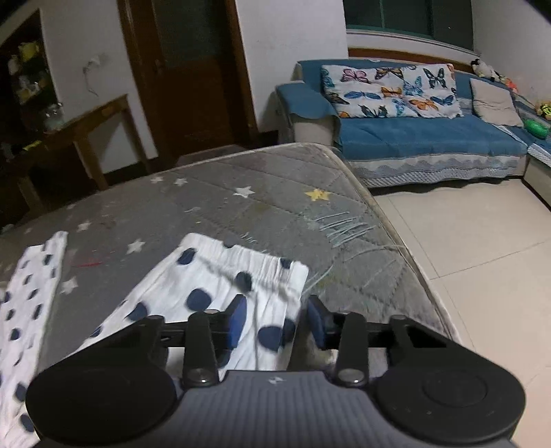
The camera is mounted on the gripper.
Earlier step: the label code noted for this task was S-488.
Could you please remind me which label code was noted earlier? The code was S-488.
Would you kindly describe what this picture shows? A black gripper is over a white cloth with dark spots on a grey star-patterned surface, with a blue sofa and patterned cushions in the background.
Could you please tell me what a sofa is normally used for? A sofa is normally used for sitting or relaxing on.
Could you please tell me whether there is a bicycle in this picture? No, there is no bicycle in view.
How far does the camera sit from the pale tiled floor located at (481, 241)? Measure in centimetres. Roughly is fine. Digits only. 97
